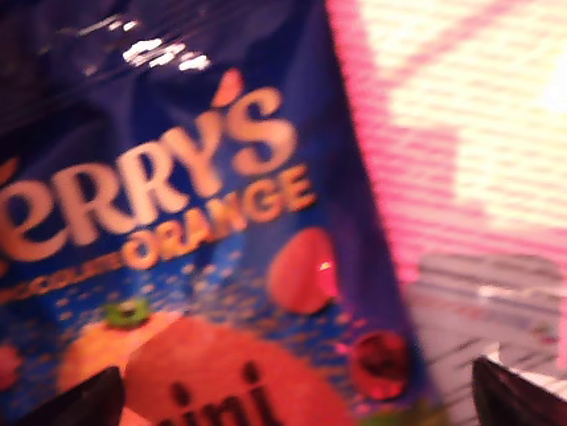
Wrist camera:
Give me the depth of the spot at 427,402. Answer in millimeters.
The depth is 128 millimeters.
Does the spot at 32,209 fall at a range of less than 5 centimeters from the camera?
No.
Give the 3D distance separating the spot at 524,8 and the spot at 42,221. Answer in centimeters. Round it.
Around 11 centimeters.
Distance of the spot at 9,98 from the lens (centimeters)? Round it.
Around 13 centimeters.
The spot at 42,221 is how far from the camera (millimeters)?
Maybe 131 millimeters.
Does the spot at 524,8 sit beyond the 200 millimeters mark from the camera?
No.
